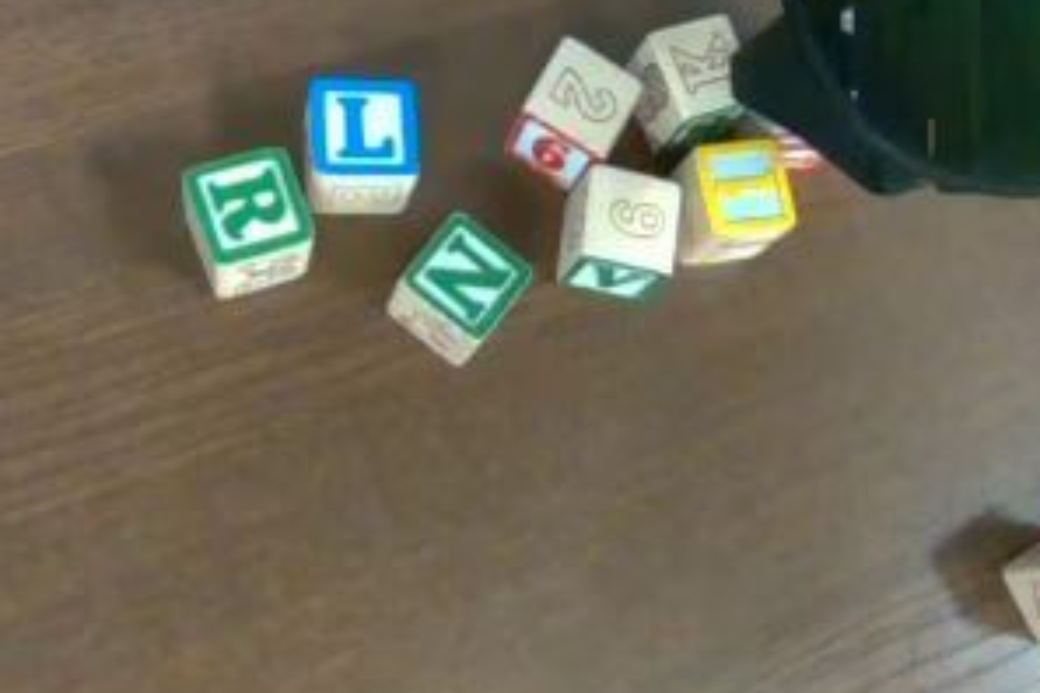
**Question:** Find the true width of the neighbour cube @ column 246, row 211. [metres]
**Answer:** roughly 0.033 m

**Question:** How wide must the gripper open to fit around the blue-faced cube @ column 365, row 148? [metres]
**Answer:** roughly 0.032 m

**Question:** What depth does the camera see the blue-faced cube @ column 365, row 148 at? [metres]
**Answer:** roughly 0.332 m

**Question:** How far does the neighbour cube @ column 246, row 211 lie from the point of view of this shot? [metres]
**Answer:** roughly 0.320 m

